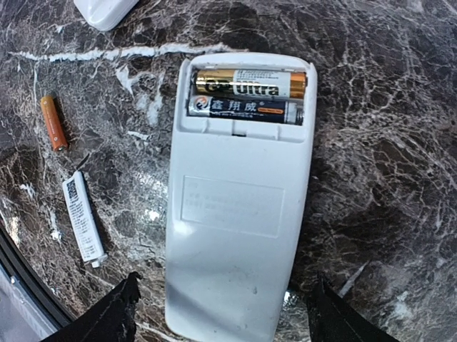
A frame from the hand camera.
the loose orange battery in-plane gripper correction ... Left by 112 millimetres, up by 59 millimetres.
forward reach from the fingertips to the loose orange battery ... 72 millimetres.
